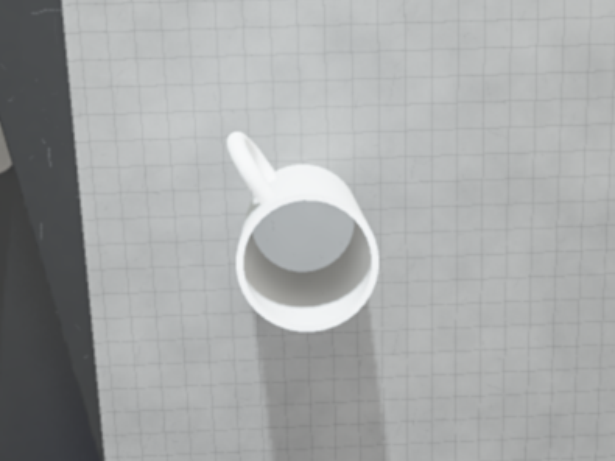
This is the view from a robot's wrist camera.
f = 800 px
- Which one is more in the foreground, the mug at column 301, row 243 or the spot at pixel column 49, row 340?
= mug at column 301, row 243
- Let me know the depth of the spot at pixel column 439, row 80. Report lengths in cm. Digits only.
= 49.5
- Checking: how far is the mug at column 301, row 243 from the spot at pixel column 214, row 103, in cm? Digits only.
= 10.3
